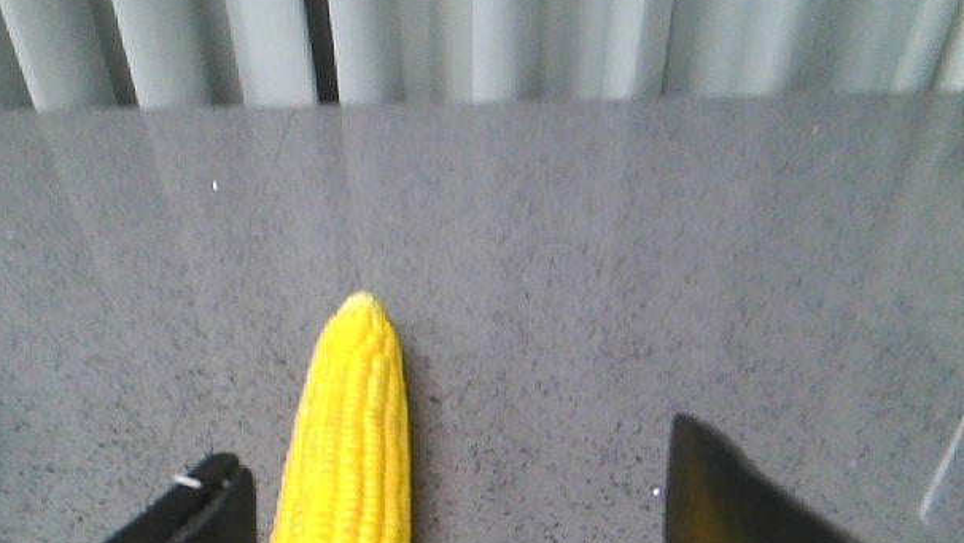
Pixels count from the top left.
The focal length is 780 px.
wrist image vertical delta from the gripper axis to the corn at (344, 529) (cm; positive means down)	10.4
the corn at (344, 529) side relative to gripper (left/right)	left
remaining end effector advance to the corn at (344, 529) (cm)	13.0
